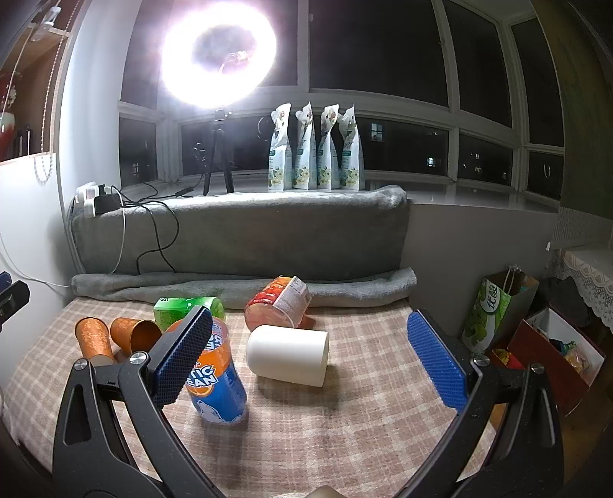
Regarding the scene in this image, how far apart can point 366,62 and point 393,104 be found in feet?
0.942

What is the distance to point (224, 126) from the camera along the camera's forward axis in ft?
1.545

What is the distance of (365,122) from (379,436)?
127.7cm

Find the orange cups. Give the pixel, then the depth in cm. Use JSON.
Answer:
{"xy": [115, 337], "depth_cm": 26.1}

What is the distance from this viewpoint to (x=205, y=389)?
0.588ft

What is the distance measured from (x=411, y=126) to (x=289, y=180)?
3.143 feet

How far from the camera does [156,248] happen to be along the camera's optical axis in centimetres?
42.8

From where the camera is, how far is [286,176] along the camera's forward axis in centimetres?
58.0

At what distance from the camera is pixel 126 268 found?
0.441 meters

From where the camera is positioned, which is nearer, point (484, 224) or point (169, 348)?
point (169, 348)

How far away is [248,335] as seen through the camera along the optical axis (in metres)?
0.361

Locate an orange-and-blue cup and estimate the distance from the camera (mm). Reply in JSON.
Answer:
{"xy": [215, 374], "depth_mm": 185}

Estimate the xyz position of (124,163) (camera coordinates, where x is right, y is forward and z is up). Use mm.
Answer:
(-774, 736, 332)

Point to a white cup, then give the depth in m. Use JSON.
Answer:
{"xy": [289, 354], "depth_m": 0.249}

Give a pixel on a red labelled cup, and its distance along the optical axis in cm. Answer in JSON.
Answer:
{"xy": [280, 305], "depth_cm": 31.6}

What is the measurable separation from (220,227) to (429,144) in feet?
4.141

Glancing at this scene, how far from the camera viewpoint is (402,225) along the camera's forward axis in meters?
0.449

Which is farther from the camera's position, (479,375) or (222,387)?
(222,387)

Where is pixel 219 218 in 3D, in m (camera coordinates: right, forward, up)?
(-0.166, 0.422, 0.045)

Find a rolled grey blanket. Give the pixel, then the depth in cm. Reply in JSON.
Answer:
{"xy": [245, 285], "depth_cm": 42.4}

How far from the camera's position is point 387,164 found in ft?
3.947

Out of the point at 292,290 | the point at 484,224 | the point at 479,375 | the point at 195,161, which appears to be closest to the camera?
the point at 479,375
